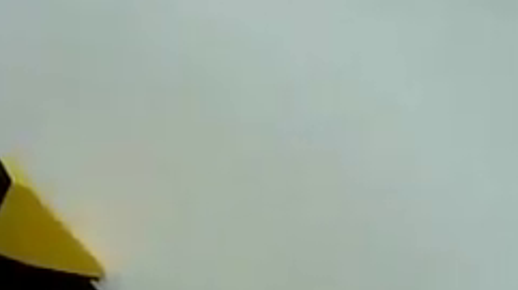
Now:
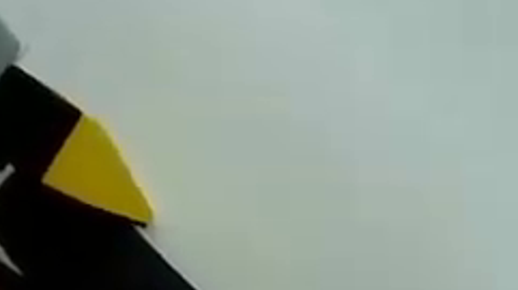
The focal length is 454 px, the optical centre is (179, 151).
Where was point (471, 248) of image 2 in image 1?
[455, 269]
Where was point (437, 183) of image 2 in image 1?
[411, 205]
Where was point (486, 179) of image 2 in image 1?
[466, 194]
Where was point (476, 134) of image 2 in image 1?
[450, 148]
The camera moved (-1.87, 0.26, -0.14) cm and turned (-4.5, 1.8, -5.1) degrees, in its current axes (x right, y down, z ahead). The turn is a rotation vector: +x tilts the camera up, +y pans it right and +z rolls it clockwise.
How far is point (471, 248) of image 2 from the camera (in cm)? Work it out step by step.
In image 1: (455, 269)
Lens distortion: too large to triangulate
Estimated depth ≈ 12.9 cm
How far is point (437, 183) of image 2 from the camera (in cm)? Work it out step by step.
In image 1: (411, 205)
Lens distortion: too large to triangulate
Estimated depth ≈ 13.6 cm
